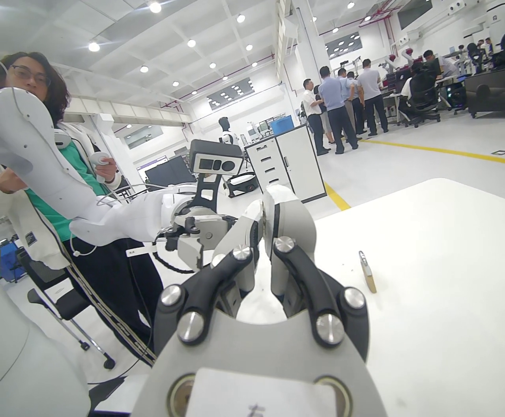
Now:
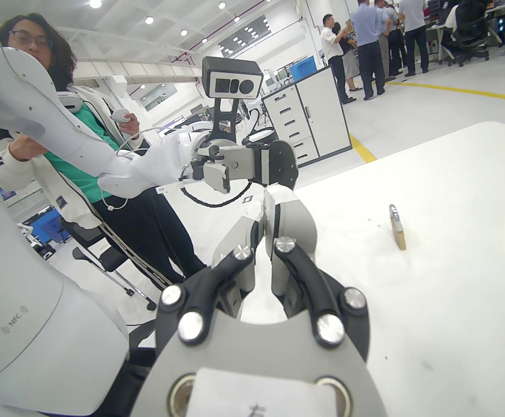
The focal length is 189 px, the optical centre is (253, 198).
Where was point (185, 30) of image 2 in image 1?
[177, 82]
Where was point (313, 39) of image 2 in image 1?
[290, 100]
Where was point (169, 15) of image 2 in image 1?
[163, 67]
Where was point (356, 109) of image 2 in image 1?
[329, 160]
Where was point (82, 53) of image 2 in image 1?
[73, 90]
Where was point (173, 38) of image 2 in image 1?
[165, 87]
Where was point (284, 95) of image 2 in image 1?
[265, 146]
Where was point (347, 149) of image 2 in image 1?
[322, 195]
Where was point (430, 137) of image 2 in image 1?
[393, 187]
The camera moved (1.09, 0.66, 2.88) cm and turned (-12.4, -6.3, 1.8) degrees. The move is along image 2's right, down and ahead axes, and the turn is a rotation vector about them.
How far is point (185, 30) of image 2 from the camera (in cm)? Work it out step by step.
In image 1: (177, 82)
Lens distortion: too large to triangulate
Depth by eye ≈ 466.8 cm
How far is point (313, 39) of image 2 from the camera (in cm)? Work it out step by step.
In image 1: (290, 100)
Lens distortion: too large to triangulate
Depth by eye ≈ 510.1 cm
